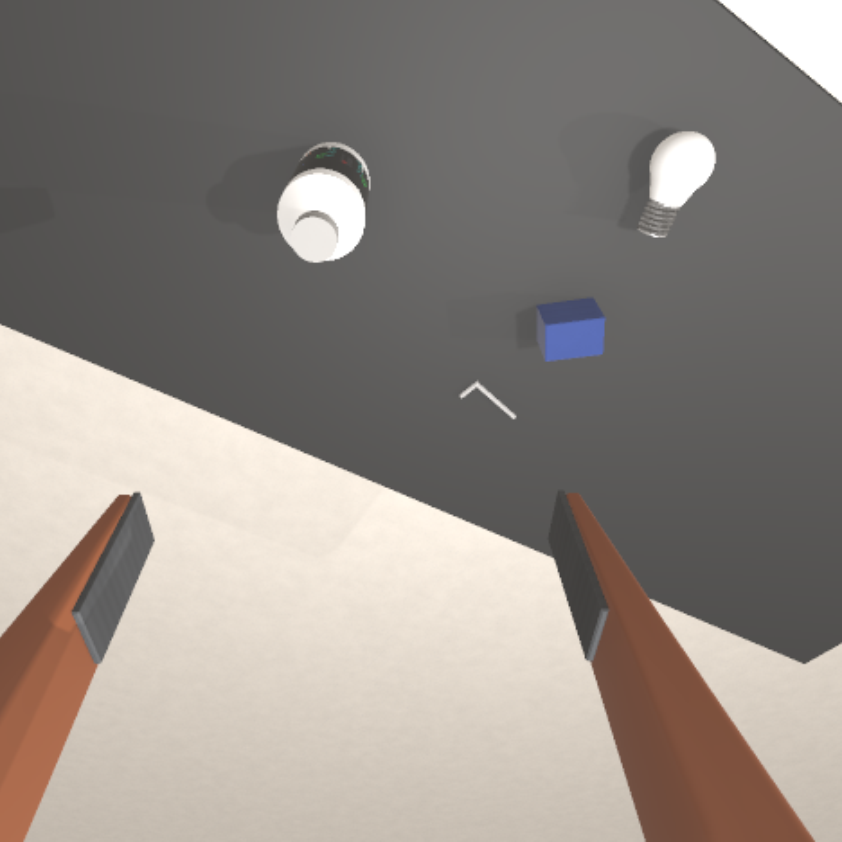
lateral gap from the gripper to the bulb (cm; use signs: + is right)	22.6
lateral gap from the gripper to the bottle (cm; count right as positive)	-3.1
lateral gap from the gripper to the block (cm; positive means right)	17.0
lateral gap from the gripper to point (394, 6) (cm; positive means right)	1.6
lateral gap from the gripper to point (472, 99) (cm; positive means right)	7.5
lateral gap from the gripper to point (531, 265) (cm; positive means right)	13.9
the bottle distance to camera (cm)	39.2
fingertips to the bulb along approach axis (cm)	36.7
